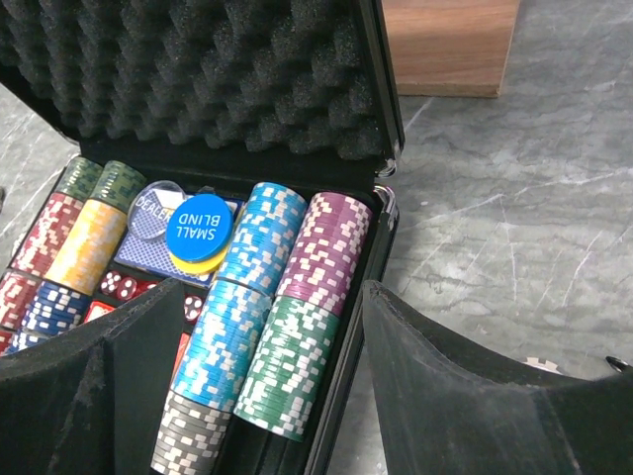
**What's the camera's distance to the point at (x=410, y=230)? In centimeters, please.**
28.4

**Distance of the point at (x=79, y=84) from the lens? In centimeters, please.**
30.3

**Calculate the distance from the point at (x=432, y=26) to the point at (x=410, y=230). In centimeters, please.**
17.0

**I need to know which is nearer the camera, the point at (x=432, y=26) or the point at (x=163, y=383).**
point at (x=163, y=383)

